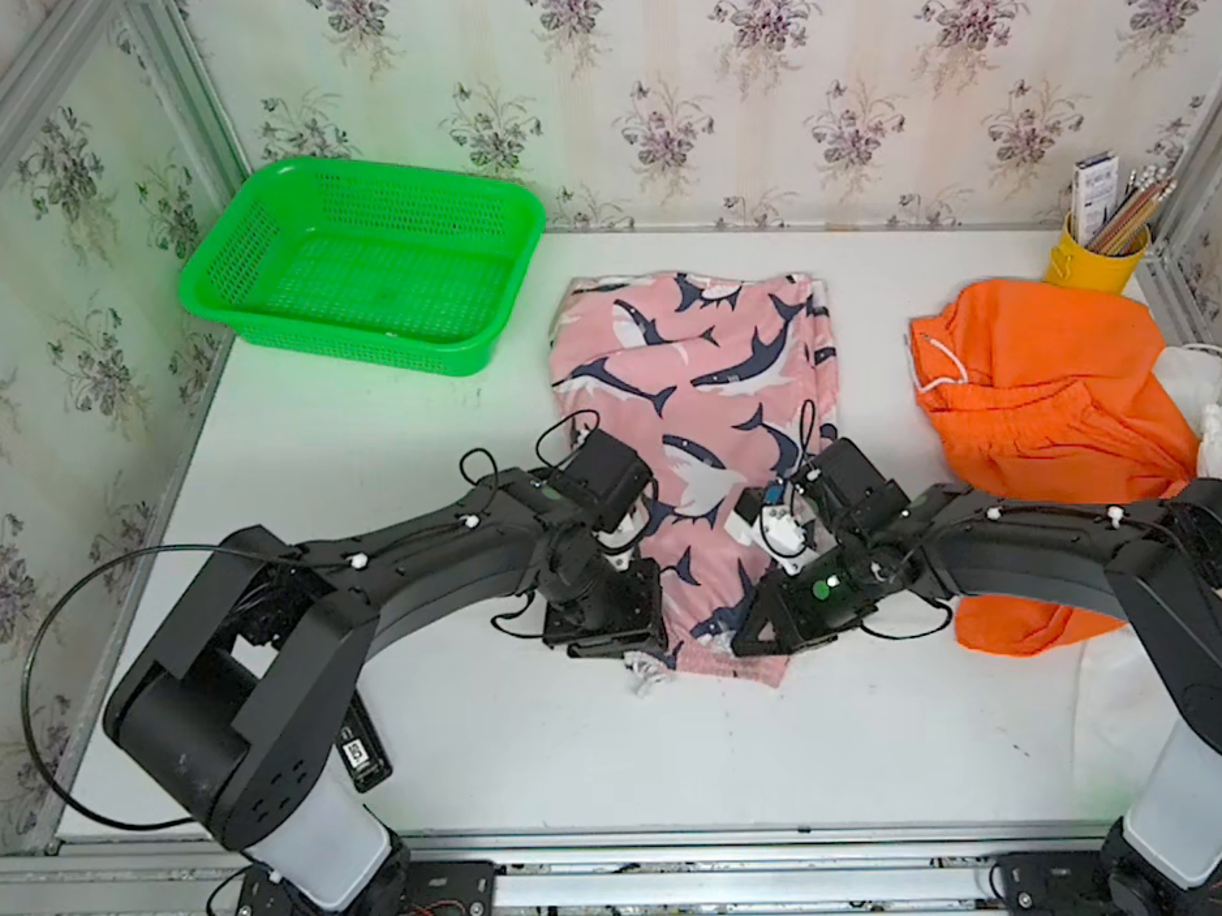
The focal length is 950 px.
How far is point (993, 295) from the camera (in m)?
1.130
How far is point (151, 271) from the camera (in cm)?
104.3
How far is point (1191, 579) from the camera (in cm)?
49.0
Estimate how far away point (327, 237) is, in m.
1.211
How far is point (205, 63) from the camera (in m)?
1.076
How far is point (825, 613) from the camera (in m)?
0.794
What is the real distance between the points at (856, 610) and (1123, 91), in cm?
72.2
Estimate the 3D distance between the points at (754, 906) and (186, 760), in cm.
50.3
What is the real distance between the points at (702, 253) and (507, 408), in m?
0.334
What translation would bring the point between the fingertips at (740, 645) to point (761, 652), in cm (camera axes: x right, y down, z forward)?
1.6, -0.7, -3.6
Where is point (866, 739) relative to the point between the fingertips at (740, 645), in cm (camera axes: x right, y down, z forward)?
10.9, 7.1, -3.6
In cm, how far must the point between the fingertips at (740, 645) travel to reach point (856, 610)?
13.8
